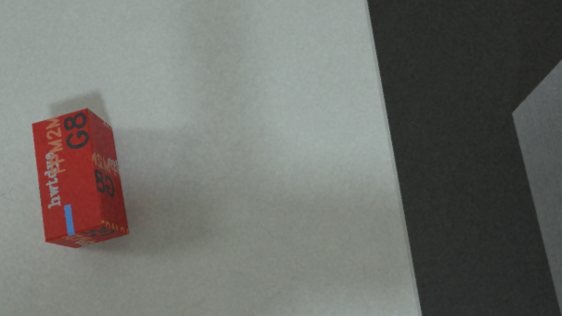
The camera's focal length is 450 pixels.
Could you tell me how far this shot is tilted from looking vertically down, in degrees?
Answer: 20
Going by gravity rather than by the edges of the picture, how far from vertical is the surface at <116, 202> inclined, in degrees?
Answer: 0
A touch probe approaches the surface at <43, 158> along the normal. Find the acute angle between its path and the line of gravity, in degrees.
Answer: 0
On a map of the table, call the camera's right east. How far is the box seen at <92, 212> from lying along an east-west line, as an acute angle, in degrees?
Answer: 76
